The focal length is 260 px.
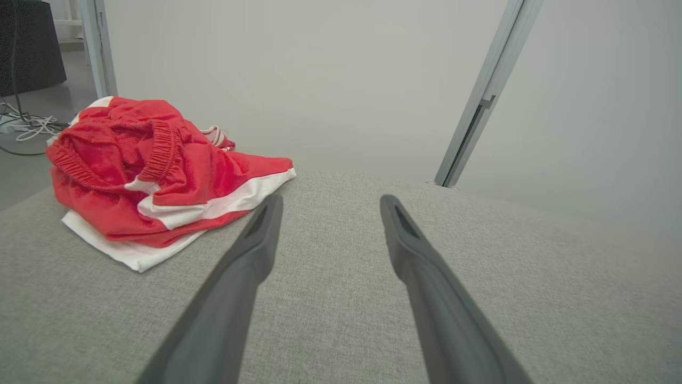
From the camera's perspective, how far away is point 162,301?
7.40 inches

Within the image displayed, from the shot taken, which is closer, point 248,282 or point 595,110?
point 248,282

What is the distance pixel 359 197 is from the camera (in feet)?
1.158

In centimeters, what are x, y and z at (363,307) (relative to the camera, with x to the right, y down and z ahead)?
(1.9, 9.9, 21.0)

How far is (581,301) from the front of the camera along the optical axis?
0.255 m

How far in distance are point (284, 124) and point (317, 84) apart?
147 mm

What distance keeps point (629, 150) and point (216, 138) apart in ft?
3.220

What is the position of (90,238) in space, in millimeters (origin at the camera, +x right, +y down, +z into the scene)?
(-213, 46, 215)

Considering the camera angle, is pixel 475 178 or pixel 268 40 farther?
pixel 475 178

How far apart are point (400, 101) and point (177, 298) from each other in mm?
628

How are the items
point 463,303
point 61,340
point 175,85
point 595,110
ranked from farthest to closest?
1. point 175,85
2. point 595,110
3. point 61,340
4. point 463,303

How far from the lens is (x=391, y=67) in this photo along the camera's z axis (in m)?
0.634

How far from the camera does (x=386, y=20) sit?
1.936ft

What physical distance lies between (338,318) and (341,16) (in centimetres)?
63.4

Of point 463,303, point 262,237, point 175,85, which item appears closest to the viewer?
point 463,303

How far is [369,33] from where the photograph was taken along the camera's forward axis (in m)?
0.607

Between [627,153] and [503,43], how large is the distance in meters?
0.458

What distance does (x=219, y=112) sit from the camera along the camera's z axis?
0.745m

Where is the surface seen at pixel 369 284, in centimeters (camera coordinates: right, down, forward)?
(2.6, 8.7, 22.9)

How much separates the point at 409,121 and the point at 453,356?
687 millimetres

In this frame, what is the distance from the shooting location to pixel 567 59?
57.6cm

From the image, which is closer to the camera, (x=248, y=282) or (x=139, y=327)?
(x=248, y=282)

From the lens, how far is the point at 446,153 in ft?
2.356
